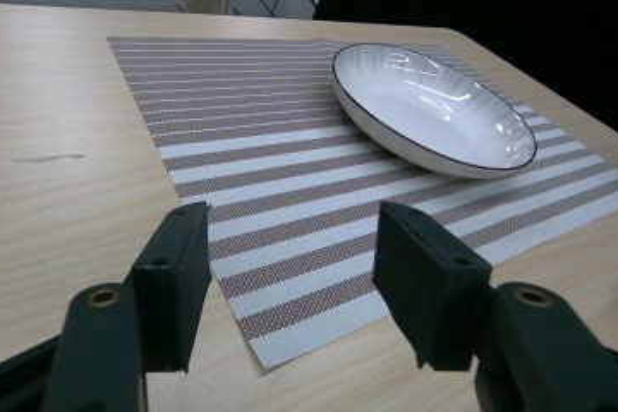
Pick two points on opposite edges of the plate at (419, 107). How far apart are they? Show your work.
True span ≈ 17.2 cm
Opposite edges: (333, 65), (528, 163)
Span in pixels = √((528 − 333)² + (163 − 65)²) = 218 px
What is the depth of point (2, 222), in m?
0.178
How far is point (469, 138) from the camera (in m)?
0.346
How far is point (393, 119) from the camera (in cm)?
33.8
